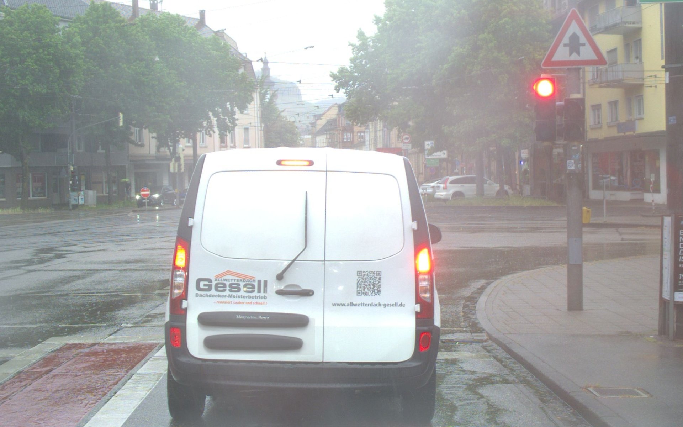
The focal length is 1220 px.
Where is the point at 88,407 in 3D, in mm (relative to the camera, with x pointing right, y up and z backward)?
(-1518, -1189, -7369)

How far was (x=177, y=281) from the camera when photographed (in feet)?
24.7

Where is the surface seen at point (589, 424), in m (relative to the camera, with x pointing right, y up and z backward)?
(1.65, -1.41, -8.07)

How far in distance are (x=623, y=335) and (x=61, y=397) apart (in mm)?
6169

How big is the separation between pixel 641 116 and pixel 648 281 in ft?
5.43

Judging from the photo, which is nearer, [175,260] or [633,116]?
[175,260]

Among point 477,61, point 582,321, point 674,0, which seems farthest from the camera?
point 477,61

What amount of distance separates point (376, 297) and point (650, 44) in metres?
6.08

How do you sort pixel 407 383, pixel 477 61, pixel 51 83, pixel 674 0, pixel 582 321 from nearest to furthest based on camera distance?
pixel 407 383 → pixel 674 0 → pixel 582 321 → pixel 477 61 → pixel 51 83

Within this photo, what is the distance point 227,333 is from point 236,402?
0.43 metres

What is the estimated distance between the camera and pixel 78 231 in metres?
7.41

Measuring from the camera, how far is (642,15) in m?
12.2

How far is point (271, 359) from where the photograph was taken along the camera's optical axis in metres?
7.39

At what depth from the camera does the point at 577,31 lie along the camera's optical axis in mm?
15283

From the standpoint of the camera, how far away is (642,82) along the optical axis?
12.3 m

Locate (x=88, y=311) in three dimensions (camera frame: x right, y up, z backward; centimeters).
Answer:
(-152, -62, -739)

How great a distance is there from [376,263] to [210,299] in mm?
1032

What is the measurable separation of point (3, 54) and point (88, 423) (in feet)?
235

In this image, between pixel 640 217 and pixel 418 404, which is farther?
pixel 640 217

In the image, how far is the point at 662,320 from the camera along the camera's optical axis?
14.8 meters

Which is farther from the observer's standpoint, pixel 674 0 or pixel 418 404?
pixel 674 0

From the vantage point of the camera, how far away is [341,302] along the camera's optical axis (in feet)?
24.4

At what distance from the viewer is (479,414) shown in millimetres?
7424
